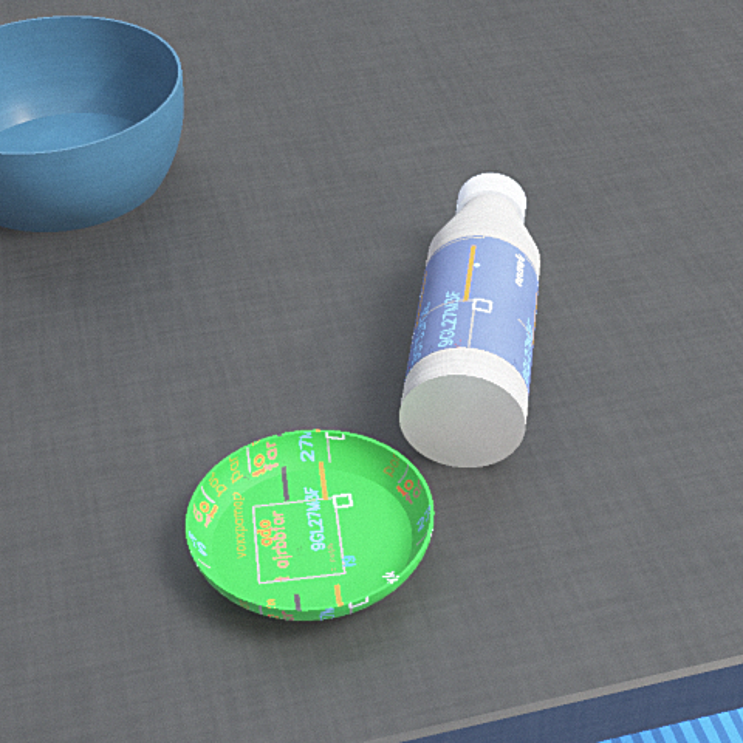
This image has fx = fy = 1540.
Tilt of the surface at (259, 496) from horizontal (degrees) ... 0°
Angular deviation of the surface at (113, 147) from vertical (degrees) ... 1°
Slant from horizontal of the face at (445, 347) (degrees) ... 20°
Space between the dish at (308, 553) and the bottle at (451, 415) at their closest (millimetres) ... 10 millimeters
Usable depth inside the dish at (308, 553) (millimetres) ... 13 millimeters
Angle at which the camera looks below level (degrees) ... 41°
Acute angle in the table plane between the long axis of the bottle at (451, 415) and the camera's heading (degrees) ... 9°
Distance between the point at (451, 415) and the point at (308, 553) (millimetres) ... 74 millimeters
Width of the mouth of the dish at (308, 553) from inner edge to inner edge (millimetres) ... 86 millimeters
